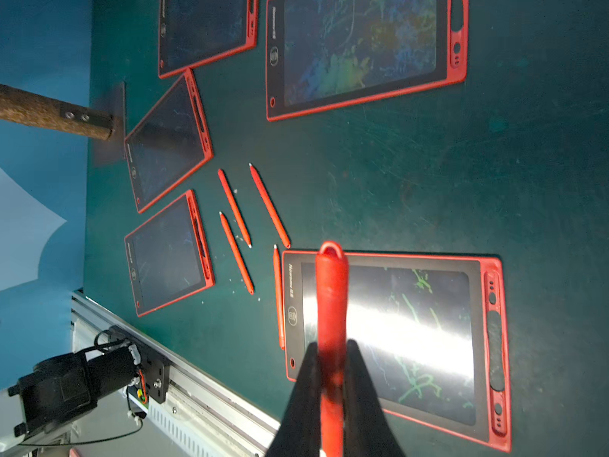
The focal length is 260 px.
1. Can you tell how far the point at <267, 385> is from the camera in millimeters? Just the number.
347
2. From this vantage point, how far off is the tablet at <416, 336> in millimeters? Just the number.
237
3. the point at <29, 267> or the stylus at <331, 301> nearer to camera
stylus at <331, 301>
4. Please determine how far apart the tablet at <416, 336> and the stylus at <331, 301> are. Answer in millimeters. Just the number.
195
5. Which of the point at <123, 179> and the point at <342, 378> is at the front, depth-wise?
point at <342, 378>
